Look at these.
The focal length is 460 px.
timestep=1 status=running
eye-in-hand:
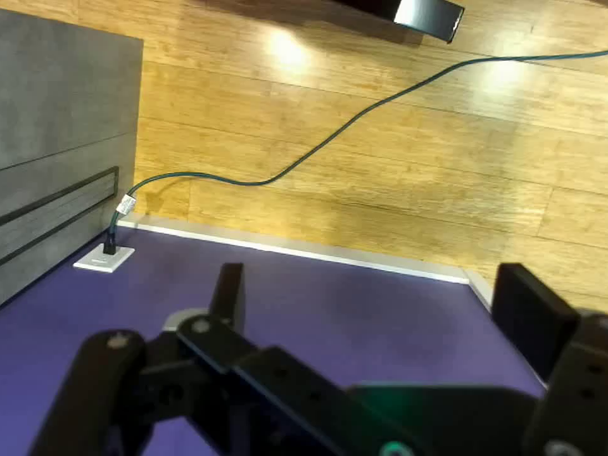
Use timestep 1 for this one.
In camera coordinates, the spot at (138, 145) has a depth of 36.9 in.
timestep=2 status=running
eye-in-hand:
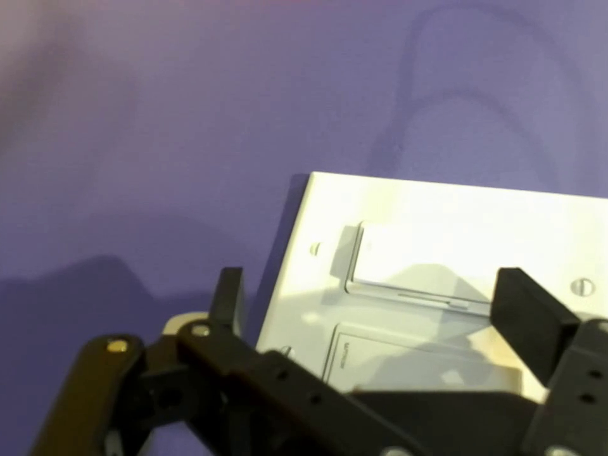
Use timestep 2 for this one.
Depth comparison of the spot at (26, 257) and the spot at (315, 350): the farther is the spot at (26, 257).
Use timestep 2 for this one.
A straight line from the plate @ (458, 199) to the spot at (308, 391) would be 5.1 in long.
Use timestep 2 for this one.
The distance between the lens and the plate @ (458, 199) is 7.6 in.
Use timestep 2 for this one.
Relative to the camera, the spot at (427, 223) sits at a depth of 7.4 in.
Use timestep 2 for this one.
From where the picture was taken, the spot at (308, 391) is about 3.4 in away.
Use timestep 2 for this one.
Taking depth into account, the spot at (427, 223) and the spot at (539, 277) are 1.7 in apart.
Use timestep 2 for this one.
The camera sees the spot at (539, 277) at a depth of 6.7 in.
